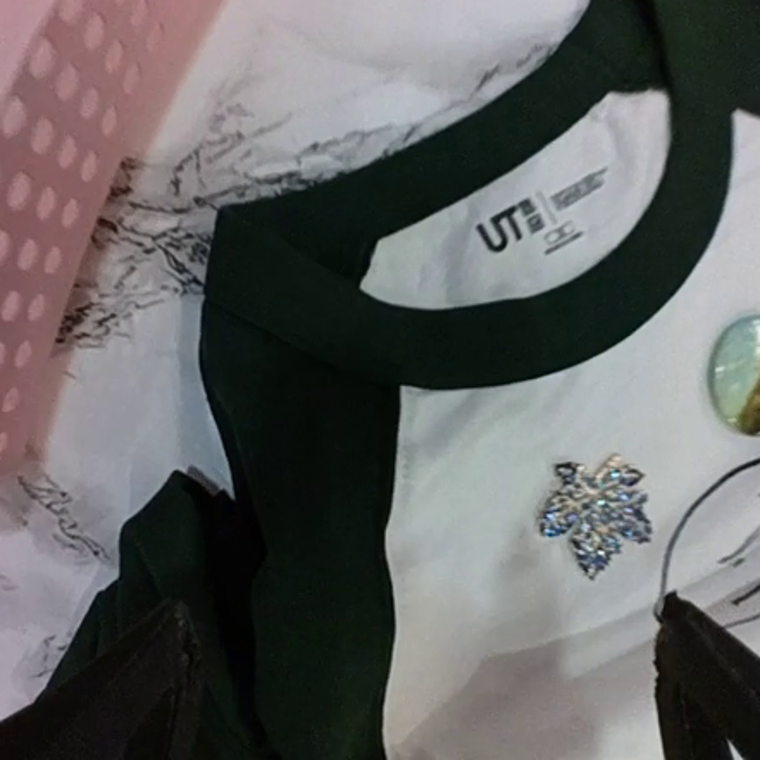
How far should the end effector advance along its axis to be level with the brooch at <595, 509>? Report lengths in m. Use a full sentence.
Looking down the gripper's axis, the fingertips are behind the brooch at <595, 509> by 0.083 m.
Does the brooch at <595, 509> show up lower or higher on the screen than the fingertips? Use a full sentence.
In the 2D image, the brooch at <595, 509> appears higher than the fingertips.
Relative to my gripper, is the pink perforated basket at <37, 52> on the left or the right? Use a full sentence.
For alignment with the pink perforated basket at <37, 52>, the direction of travel is left.
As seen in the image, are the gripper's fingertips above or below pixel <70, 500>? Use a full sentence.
The gripper's fingertips appear below pixel <70, 500> in the image.
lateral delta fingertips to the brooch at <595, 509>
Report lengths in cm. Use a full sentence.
The left-right offset of the brooch at <595, 509> with respect to the end effector is 5.7 cm to the right.
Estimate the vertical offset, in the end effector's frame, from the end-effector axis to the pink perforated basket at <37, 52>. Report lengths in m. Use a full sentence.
For the arm to point straight at the pink perforated basket at <37, 52>, its up/down shift in the gripper's frame is 0.102 m up.
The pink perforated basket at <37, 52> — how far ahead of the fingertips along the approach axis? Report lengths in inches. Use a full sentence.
In the gripper's forward direction, the gap from the tips to the pink perforated basket at <37, 52> measures 2.2 in.
